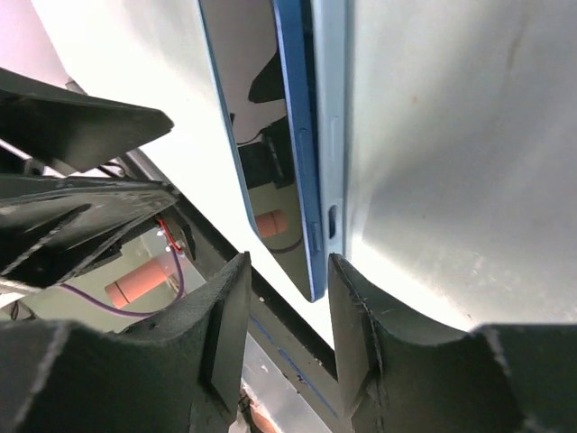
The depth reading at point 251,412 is 88.2 centimeters.
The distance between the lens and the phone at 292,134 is 12.7 centimeters.
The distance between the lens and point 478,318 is 12.6 centimeters.
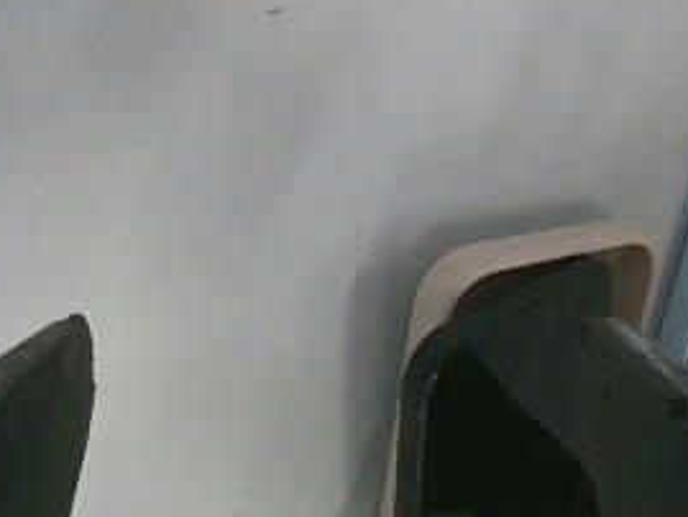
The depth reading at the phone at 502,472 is 26.3 centimeters.
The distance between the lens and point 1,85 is 17.8 centimeters.
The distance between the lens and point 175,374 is 22.1 centimeters.
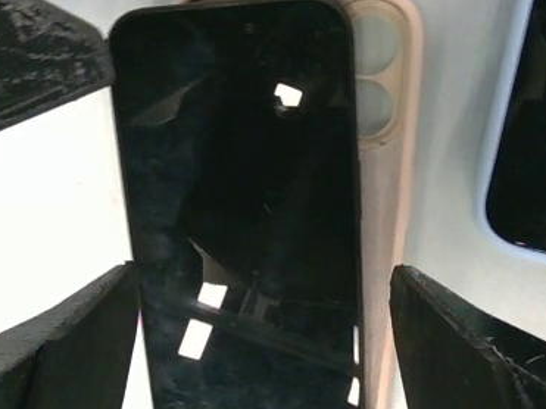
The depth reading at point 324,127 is 16.3 centimeters.
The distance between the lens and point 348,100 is 16.1 centimeters.
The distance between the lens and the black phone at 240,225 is 17.4 centimeters.
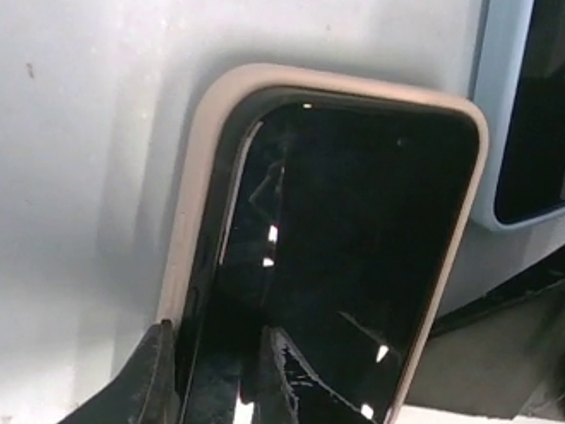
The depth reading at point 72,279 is 13.7 centimeters.
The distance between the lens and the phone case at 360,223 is 15.1 centimeters.
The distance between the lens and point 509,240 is 21.8 centimeters.
